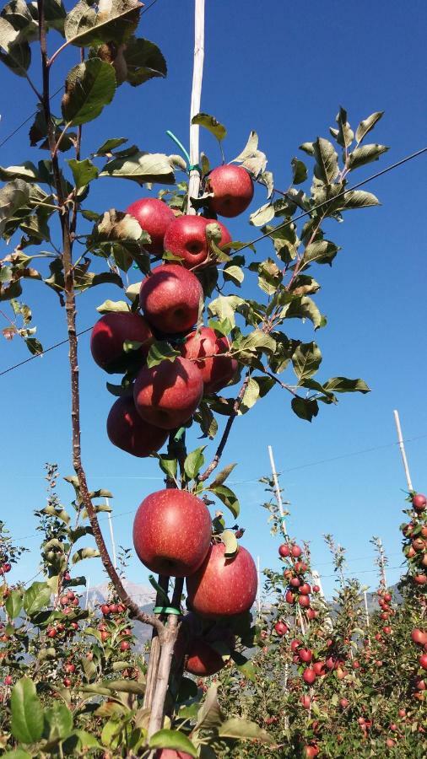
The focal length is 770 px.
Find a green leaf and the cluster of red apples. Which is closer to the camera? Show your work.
Green leaf: pixel (142, 168), depth ≈ 77.3 cm
Cluster of red apples: pixel (169, 321), depth ≈ 88.4 cm
Depths: 77.3 < 88.4
Answer: green leaf
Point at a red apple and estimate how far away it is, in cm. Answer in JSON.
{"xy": [172, 532], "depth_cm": 81.4}
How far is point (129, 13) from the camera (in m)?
0.68
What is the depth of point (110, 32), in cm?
68.7
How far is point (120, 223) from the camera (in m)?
0.74
